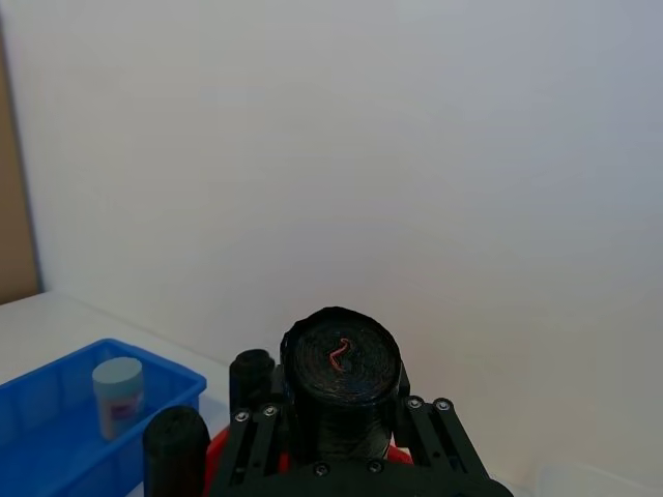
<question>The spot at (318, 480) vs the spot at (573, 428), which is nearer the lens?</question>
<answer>spot at (318, 480)</answer>
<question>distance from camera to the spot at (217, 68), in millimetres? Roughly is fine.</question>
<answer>490</answer>
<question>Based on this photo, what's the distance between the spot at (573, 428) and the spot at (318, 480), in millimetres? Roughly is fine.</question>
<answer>387</answer>
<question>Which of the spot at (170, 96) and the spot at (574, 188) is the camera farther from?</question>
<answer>spot at (170, 96)</answer>
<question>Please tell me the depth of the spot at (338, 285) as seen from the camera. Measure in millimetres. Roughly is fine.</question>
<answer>478</answer>
